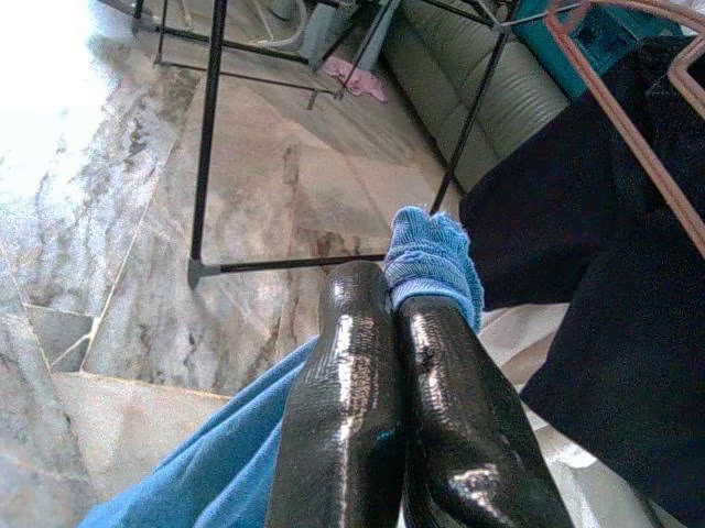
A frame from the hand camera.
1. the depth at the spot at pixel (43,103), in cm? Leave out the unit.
92.5
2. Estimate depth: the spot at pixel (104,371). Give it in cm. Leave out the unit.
69.7
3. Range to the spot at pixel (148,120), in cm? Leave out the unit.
102.8
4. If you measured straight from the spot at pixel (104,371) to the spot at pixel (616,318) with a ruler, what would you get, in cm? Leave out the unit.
71.3
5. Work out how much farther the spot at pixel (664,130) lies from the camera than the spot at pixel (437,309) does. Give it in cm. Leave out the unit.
30.0
